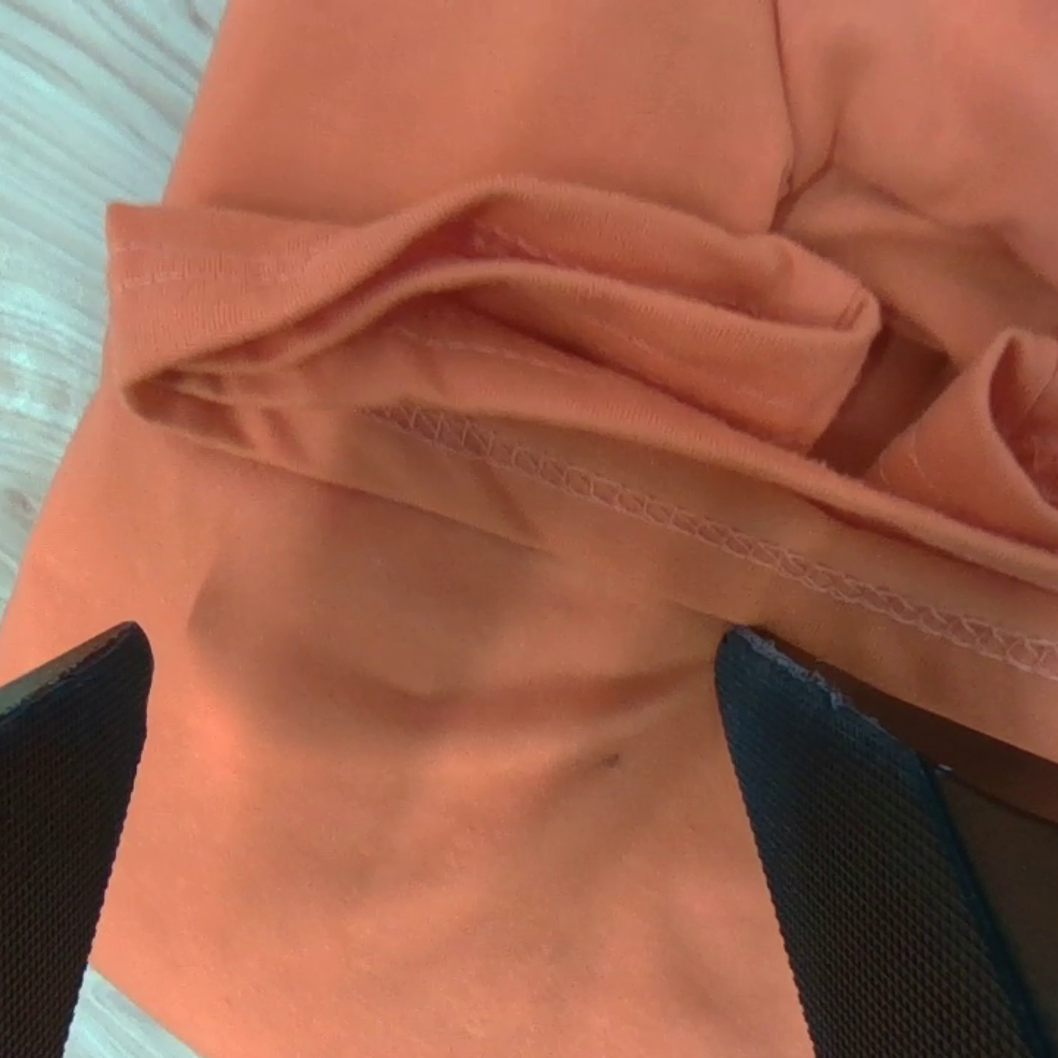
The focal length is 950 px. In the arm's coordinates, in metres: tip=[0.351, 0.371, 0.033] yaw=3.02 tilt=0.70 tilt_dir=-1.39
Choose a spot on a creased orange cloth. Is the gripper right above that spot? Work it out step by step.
Creased orange cloth: at (816, 321)
Going straight down, the gripper lands at: (440, 632)
Gap right in the picture ~ 0.051 m
Gap up in the picture ~ 0.049 m
Picture right, in the arm's axes = (cos(yaw), sin(yaw)) = (cos(3.02), sin(3.02)) = (-0.993, 0.121)
Picture up, in the arm's axes = (-sin(yaw), cos(yaw)) = (-0.121, -0.993)
Move = gap right * picture right + gap up * picture up = 0.051 * (-0.993, 0.121) + 0.049 * (-0.121, -0.993) = (-0.057, -0.042) m
New position = tip + move = (0.351, 0.371) + (-0.057, -0.042) = (0.294, 0.329) m
Distance to move = sqrt((-0.057)**2 + (-0.042)**2) = 0.071 m
Lined up (within 0.02 m)? 0.071 >= 0.02, so no
